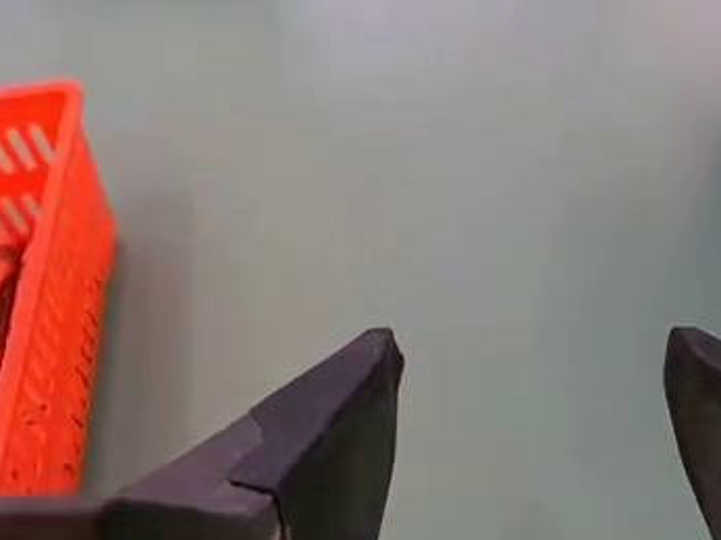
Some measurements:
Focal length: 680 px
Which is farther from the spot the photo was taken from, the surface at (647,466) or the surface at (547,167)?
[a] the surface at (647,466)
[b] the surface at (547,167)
[b] the surface at (547,167)
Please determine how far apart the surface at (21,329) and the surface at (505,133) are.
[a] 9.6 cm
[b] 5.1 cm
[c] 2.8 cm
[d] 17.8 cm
[d] 17.8 cm
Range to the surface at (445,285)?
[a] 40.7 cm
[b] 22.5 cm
[b] 22.5 cm
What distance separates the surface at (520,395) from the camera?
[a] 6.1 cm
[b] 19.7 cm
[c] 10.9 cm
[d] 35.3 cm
[b] 19.7 cm
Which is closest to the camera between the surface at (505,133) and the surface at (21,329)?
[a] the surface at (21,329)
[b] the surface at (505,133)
[a] the surface at (21,329)
